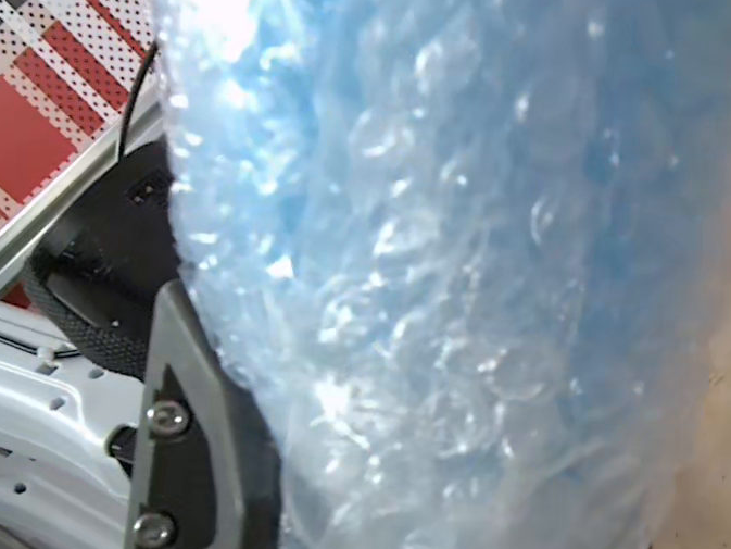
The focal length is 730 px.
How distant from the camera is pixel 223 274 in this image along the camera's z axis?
105 mm

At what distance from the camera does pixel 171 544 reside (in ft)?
0.503

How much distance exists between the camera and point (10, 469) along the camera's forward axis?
1.464 feet

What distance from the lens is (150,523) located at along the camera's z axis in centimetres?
16.1

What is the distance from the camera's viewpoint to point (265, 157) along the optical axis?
0.300 feet

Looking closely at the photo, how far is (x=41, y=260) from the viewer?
0.256 m

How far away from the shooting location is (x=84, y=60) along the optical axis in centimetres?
70.5

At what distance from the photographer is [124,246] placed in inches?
9.83

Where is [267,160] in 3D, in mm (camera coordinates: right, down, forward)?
(-10, -12, 91)

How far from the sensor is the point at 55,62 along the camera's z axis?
2.315 ft
